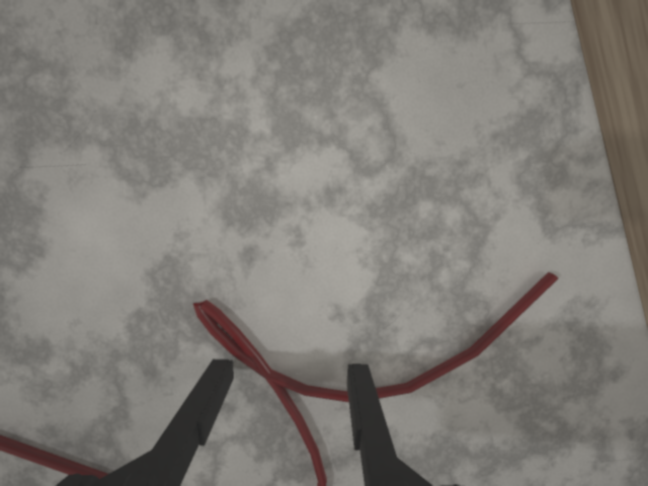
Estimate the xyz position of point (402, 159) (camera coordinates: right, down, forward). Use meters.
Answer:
(0.031, -0.033, 0.107)

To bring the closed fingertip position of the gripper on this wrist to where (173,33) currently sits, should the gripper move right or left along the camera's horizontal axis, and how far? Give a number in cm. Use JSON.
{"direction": "left", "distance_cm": 4.2}

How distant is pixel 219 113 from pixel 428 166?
8.5 cm

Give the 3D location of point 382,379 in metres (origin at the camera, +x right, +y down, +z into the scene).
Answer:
(0.026, 0.060, 0.118)

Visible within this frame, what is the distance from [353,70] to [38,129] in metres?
0.123

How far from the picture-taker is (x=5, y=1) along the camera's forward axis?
96mm

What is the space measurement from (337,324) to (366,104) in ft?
0.296

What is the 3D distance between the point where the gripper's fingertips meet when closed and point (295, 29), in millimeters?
133

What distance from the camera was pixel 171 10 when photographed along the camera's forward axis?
0.322ft

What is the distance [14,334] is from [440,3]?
0.216 m

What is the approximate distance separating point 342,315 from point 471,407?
0.073m

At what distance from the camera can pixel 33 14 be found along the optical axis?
97 millimetres

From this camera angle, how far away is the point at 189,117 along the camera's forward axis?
0.103 metres

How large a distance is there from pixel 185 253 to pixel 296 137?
0.213 ft

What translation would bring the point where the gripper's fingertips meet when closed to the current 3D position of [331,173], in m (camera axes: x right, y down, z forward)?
(0.017, -0.080, -0.002)

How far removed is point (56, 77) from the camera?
0.328 ft

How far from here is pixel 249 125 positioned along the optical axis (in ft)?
0.340

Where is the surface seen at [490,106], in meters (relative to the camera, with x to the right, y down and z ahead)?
(0.066, -0.054, 0.105)

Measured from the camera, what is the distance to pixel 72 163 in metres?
0.104

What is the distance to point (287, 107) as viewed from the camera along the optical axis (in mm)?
103

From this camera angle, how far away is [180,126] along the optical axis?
10.3cm
